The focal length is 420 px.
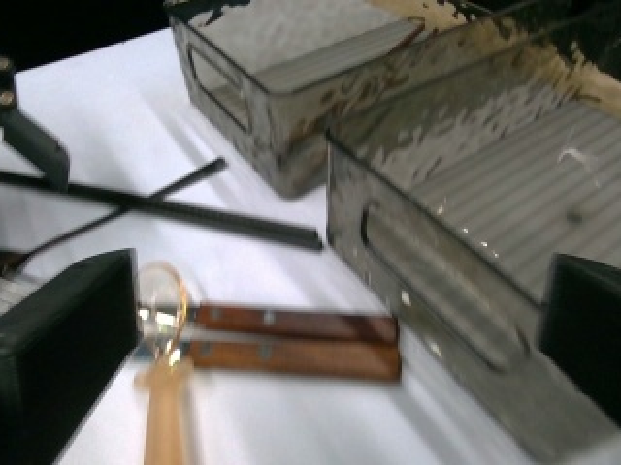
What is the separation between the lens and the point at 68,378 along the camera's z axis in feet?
0.21

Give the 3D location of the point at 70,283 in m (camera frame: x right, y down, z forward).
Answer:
(-0.042, 0.009, 0.072)

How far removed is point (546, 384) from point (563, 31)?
0.22m

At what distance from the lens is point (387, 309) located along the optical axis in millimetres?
216

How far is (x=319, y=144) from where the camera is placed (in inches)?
9.79

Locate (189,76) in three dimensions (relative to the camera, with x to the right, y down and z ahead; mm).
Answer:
(-91, -117, 313)

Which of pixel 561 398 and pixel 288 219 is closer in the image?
pixel 561 398

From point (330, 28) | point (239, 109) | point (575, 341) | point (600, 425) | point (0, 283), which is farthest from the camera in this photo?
point (330, 28)

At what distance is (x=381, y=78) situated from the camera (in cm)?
24.3

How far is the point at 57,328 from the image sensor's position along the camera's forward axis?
0.06 meters

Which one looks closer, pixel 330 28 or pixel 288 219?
pixel 288 219

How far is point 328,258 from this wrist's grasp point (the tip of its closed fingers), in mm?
126

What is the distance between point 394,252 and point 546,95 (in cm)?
20.3

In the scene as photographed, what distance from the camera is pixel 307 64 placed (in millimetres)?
376

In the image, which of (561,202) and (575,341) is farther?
(561,202)

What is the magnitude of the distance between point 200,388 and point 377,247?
0.342 ft

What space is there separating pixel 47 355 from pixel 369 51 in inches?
15.39

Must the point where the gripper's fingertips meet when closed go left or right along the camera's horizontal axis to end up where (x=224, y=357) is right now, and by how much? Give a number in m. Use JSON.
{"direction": "left", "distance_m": 0.044}

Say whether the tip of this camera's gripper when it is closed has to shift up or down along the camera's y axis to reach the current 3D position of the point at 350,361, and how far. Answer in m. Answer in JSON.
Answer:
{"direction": "down", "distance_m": 0.051}

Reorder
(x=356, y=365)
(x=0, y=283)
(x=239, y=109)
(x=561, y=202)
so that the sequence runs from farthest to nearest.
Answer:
(x=239, y=109), (x=561, y=202), (x=0, y=283), (x=356, y=365)

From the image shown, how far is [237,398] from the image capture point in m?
0.19

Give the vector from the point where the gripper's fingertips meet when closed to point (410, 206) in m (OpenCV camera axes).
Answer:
(0.033, -0.016, 0.047)

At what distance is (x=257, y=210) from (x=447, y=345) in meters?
0.14

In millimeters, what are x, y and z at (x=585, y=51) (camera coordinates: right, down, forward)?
(187, -124, 294)

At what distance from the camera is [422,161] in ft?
0.85

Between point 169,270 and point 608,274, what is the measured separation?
0.20 metres

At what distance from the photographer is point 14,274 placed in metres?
0.23
